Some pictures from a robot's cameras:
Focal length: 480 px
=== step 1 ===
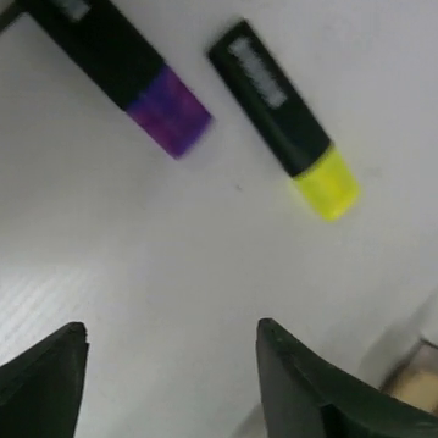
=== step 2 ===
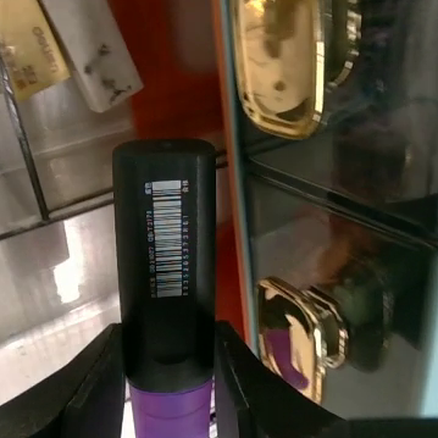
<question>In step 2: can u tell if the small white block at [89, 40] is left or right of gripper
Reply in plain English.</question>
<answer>Relative to the gripper, the small white block at [89, 40] is on the left.</answer>
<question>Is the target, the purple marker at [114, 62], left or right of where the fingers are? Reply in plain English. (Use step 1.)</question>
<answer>The purple marker at [114, 62] lies to the gripper's left.</answer>
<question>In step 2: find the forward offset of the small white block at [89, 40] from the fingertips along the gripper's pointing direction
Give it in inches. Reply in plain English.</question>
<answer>Depth-wise, along the approach, the small white block at [89, 40] lies in front of the fingers by 3.3 inches.</answer>
